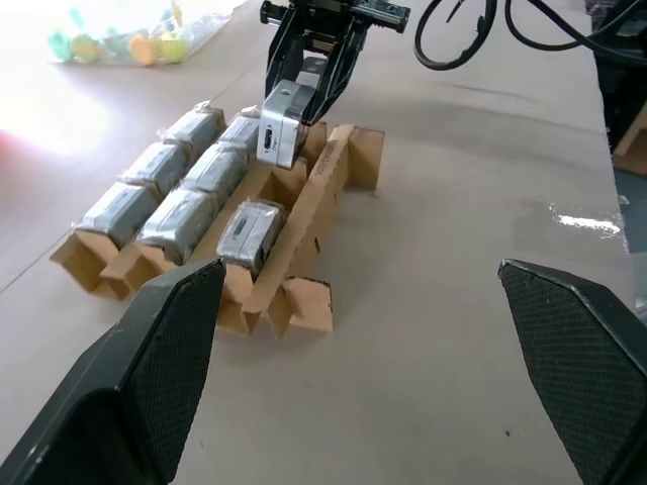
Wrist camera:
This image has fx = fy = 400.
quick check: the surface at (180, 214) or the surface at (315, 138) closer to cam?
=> surface at (180, 214)
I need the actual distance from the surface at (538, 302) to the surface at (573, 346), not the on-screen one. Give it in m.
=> 0.013
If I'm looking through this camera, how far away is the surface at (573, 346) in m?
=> 0.072
